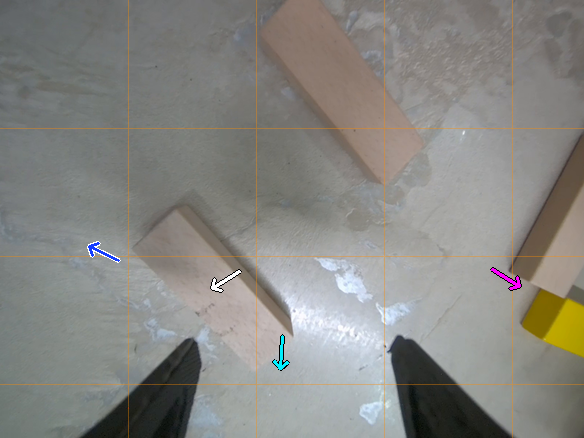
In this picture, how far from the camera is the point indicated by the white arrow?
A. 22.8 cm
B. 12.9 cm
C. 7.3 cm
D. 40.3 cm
B
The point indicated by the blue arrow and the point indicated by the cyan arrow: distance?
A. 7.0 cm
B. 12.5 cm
B
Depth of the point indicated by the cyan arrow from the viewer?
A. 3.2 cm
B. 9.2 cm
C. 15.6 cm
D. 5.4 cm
C
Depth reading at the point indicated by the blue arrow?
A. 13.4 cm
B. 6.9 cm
A
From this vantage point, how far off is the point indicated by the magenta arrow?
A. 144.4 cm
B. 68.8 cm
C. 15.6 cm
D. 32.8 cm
C
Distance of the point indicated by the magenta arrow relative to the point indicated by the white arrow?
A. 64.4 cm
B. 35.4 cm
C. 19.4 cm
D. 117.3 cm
C
